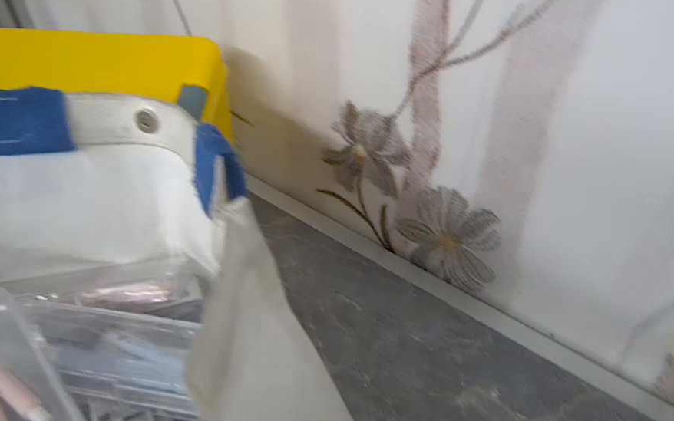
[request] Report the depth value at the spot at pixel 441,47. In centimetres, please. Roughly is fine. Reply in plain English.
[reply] That's 37 centimetres.
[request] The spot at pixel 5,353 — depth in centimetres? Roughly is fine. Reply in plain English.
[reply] Maybe 25 centimetres.
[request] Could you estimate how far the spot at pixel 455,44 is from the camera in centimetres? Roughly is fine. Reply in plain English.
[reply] I'd estimate 36 centimetres.
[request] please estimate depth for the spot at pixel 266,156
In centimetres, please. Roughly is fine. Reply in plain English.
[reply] The camera is 56 centimetres from the spot at pixel 266,156.
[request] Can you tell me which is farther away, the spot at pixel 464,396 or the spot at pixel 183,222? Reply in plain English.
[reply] the spot at pixel 464,396
